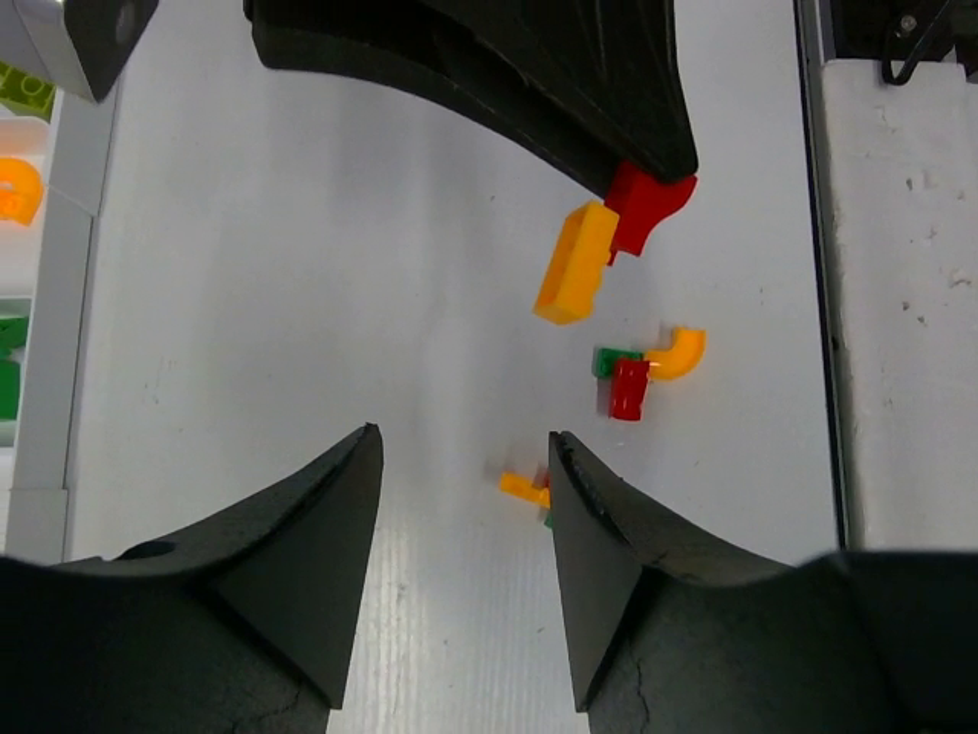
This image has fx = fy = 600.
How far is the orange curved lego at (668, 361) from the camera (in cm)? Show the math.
Physical size ~ 4.0 cm
Edges: (649, 378), (703, 332)
Size in the image = sqrt((703 - 649)**2 + (378 - 332)**2) = 71 px
Depth = focal length * physical size / size in the image = 600 * 4.0 / 71 = 33.8 cm
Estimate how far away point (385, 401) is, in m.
0.341
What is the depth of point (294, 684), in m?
0.086
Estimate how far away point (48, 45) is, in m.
0.129
